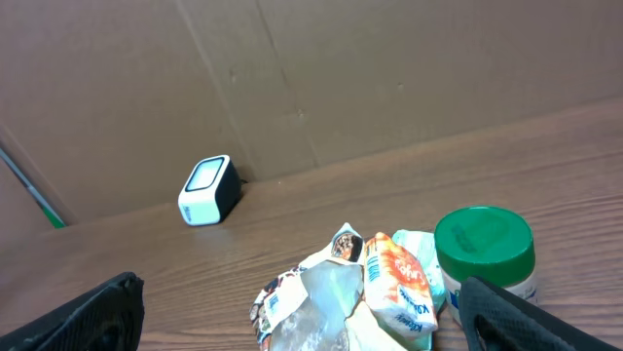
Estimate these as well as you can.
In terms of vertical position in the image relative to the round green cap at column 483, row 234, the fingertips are further down.
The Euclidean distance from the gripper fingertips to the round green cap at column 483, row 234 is 0.188 m.
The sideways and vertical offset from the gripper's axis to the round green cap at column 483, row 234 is 0.128 m to the right and 0.065 m down.
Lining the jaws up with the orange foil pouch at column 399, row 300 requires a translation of 0.068 m to the right and 0.114 m down.
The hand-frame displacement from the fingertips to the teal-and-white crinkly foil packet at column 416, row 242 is 0.107 m to the right, 0.123 m down and 0.189 m forward.
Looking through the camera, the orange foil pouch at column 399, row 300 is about 0.238 m away.
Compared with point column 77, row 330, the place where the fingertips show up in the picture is higher.
